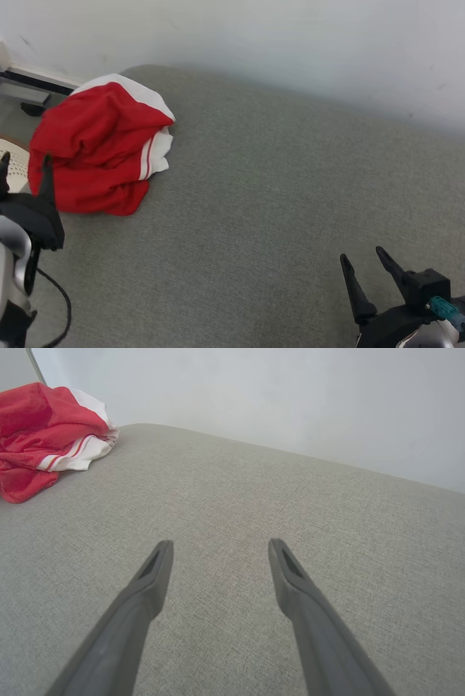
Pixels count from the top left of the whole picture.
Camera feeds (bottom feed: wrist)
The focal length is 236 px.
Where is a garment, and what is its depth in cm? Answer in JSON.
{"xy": [24, 430], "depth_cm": 34.6}
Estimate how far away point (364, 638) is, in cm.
15.5
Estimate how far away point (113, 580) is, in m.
0.208
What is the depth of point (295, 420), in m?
0.503
